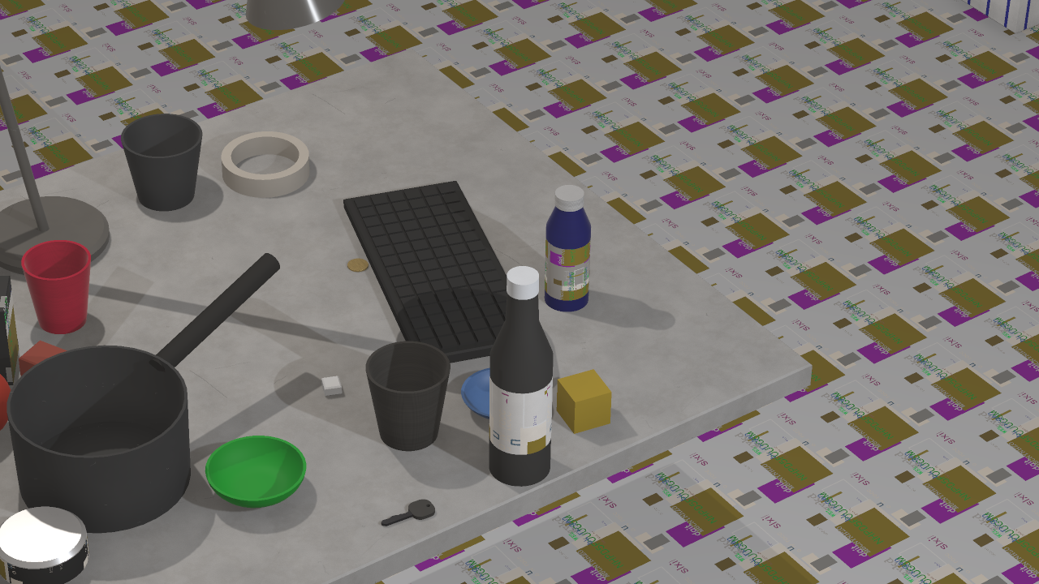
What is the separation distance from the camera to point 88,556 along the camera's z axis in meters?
2.540

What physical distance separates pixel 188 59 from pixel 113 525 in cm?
236.6

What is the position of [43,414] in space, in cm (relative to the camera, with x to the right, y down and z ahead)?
(-46.4, 12.0, 265.0)

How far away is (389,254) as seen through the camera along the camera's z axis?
2.905m

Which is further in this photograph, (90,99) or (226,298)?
(90,99)

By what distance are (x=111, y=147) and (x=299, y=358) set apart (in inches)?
74.91

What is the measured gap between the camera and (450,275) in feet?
9.436

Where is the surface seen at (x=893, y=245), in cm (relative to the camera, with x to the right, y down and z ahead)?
(60.5, -7.6, 440.5)

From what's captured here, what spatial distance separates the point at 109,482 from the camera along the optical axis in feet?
8.297

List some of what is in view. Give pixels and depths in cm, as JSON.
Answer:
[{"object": "keyboard", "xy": [433, 267], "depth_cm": 288.7}, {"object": "key", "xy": [414, 511], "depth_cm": 259.2}]

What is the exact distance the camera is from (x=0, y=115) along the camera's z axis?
4.679 m

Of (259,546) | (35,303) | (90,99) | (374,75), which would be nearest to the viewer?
(259,546)

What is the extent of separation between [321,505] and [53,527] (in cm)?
25.7

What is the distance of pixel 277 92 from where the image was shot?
475.1cm

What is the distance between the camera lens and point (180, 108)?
4.705 metres

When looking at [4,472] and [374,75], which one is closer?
[4,472]

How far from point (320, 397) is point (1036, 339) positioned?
178.1 centimetres

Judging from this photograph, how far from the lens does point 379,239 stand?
2.927 metres
